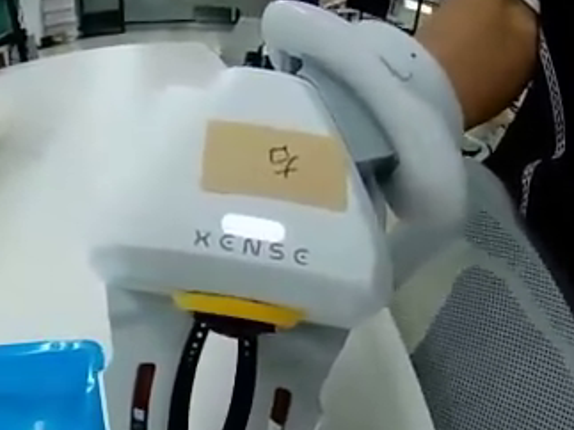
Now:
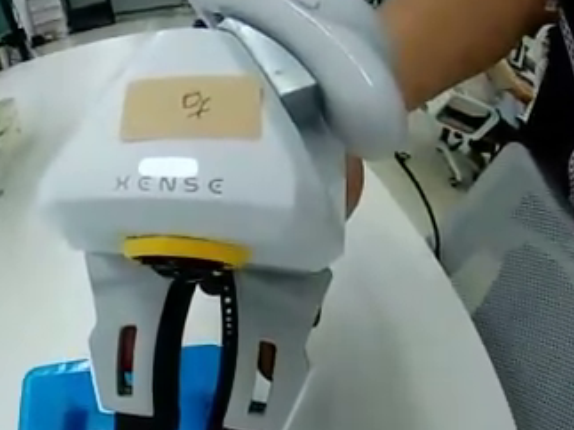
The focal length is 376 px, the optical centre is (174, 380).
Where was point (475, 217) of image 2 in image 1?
[419, 233]
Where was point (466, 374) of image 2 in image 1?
[388, 393]
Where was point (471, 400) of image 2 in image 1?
[390, 421]
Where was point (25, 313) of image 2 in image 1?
out of view
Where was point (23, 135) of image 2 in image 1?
out of view
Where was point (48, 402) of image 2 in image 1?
out of view
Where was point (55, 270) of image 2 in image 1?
out of view
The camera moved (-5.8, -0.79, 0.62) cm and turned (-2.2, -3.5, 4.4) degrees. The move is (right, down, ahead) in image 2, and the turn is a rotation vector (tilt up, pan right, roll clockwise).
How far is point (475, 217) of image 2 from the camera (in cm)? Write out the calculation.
In image 1: (419, 233)
Lens distortion: too large to triangulate
Estimated depth ~ 24.9 cm
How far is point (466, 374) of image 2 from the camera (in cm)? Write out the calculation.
In image 1: (388, 393)
Lens distortion: too large to triangulate
Estimated depth ~ 23.4 cm
